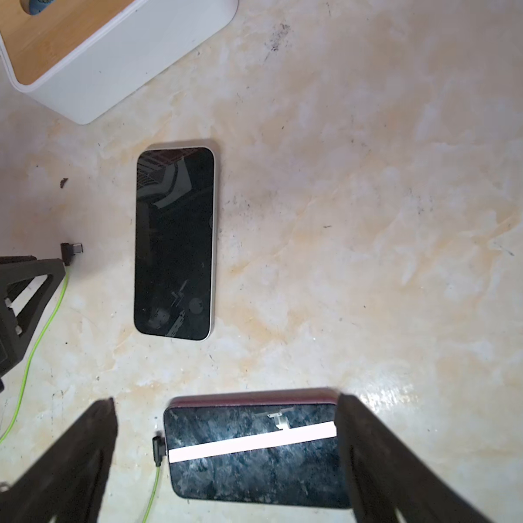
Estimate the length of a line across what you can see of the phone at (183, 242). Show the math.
Physical size ~ 7.2 cm
Edges: (135, 241), (215, 243)
Size in pixels = sqrt((215 - 135)**2 + (243 - 241)**2) = 80 px
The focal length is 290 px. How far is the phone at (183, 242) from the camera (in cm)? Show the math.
Depth = focal length * physical size / size in pixels = 290 * 7.2 / 80 = 26.1 cm
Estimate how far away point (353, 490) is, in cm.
8.5
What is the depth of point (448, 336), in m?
0.205
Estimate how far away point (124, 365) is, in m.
0.267
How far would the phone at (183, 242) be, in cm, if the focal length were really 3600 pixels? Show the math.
Depth = focal length * physical size / size in pixels = 3600 * 7.2 / 80 = 324.0 cm
